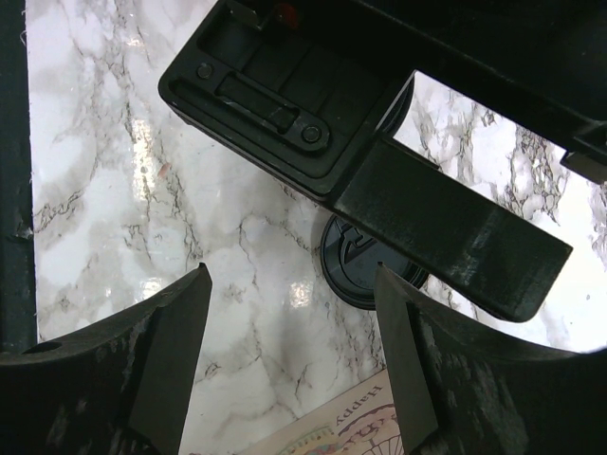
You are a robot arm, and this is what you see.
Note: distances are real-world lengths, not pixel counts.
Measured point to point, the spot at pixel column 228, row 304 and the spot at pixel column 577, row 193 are thirty-two centimetres apart.
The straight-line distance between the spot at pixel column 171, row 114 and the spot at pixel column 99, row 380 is twenty-four centimetres.
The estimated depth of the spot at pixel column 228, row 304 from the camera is twenty-nine centimetres.
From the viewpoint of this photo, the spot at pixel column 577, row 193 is thirty-three centimetres away.
